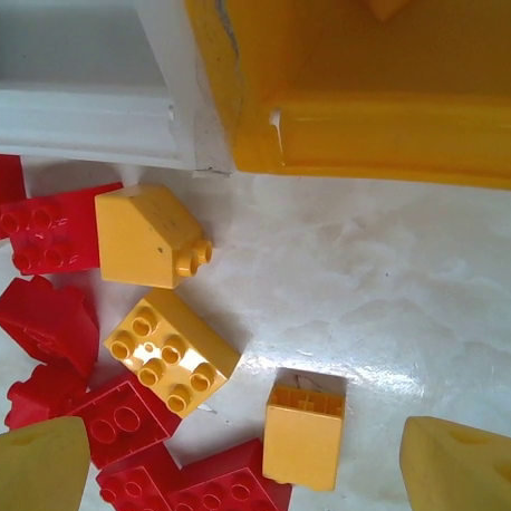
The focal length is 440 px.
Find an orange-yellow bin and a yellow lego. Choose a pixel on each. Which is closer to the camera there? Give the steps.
Orange-yellow bin: pixel (421, 112), depth: about 10.7 cm
Yellow lego: pixel (305, 431), depth: about 17.9 cm
Comparison: 10.7 < 17.9
Closer: orange-yellow bin
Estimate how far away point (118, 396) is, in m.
0.192
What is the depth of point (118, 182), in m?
0.182
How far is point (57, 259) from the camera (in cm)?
17.8
